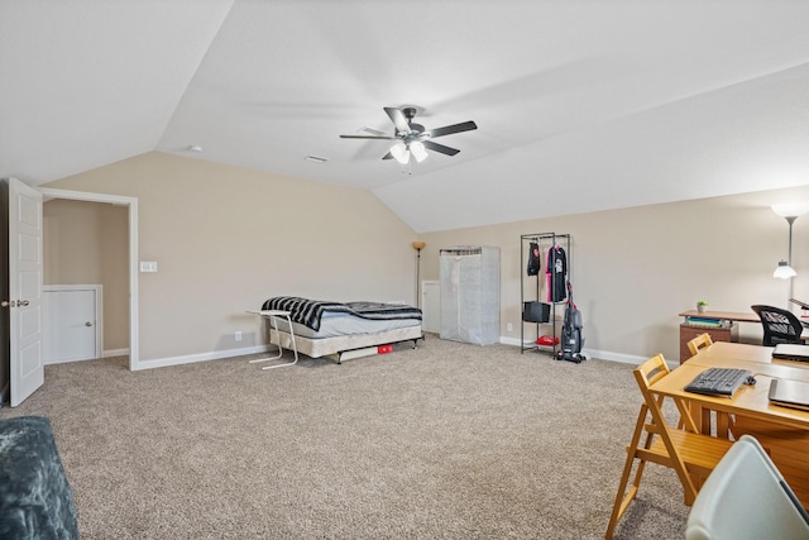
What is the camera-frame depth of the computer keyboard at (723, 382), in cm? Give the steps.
Opposite edges: (692, 380), (754, 383)
Real size across the line of sight: about 24.6 cm
Apparent size = sqrt((754 - 692)^2 + (383 - 380)^2) = 62 px
Focal length: about 400 px
Distance = focal length * real size / apparent size = 400 * 24.6 / 62 = 158.7 cm
